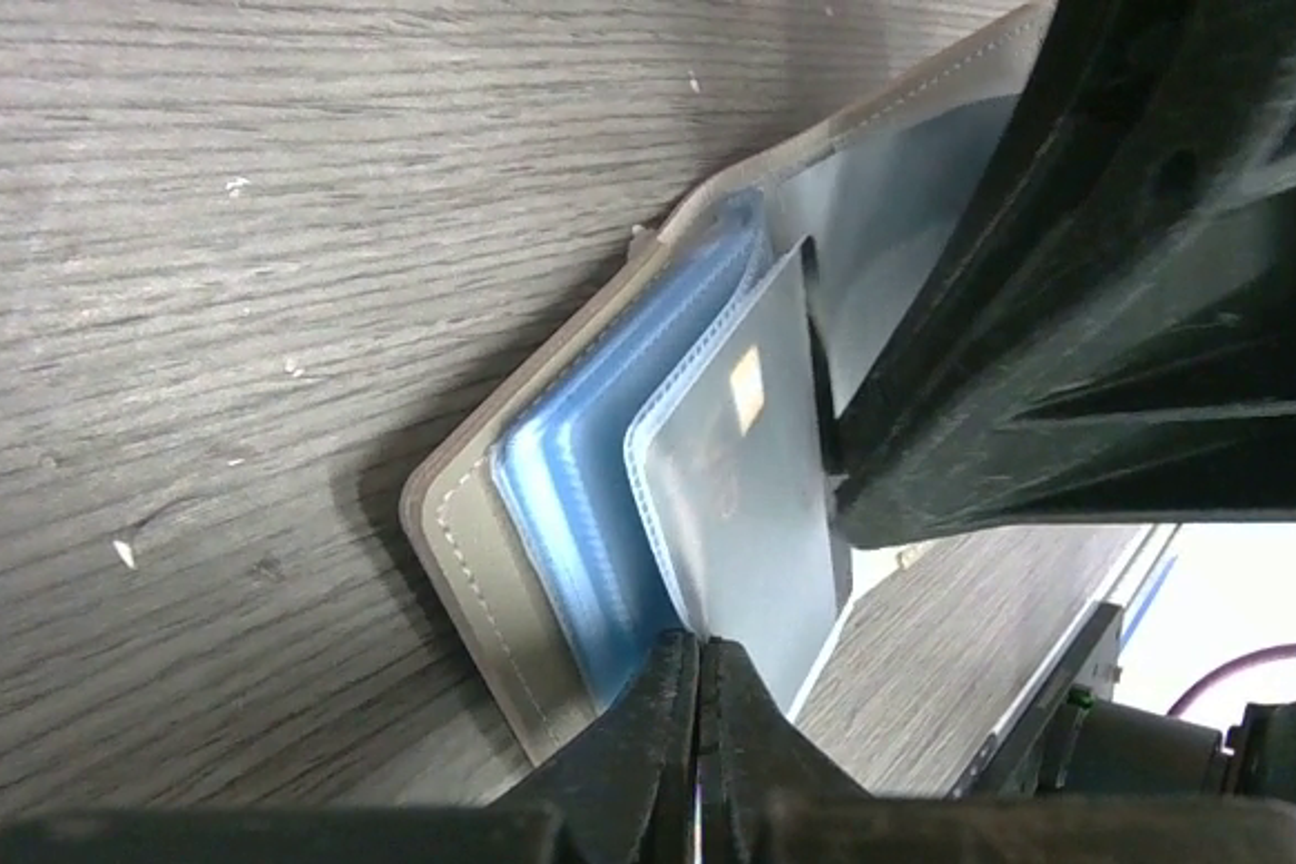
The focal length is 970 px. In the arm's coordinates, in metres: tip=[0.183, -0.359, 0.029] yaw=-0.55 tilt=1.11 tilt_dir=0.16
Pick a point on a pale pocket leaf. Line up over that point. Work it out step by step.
Pale pocket leaf: at (756, 524)
Where the gripper would land: (620, 638)
Error right in the image ~ 0.012 m
Error up in the image ~ 0.019 m
Image right, in the arm's axes = (cos(yaw), sin(yaw)) = (cos(-0.55), sin(-0.55)) = (0.853, -0.523)
Image up, in the arm's axes = (-sin(yaw), cos(yaw)) = (0.523, 0.853)
Move = error right * image right + error up * image up = 0.012 * (0.853, -0.523) + 0.019 * (0.523, 0.853) = (0.020, 0.010) m
Goal = tip + move = (0.183, -0.359) + (0.020, 0.010) = (0.203, -0.349) m
Distance to move = sqrt(0.020**2 + 0.010**2) = 0.022 m
Lined up already (within 0.02 m)? 0.022 >= 0.02, so no
